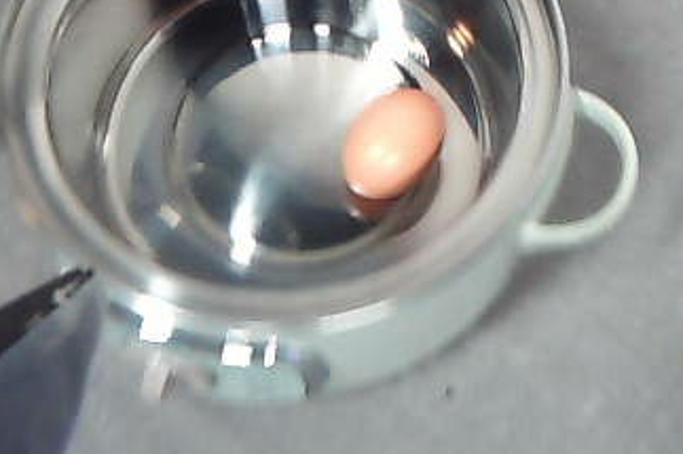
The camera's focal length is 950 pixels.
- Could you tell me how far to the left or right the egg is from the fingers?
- 0.9 centimeters to the left
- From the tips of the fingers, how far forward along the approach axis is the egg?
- 30.5 centimeters
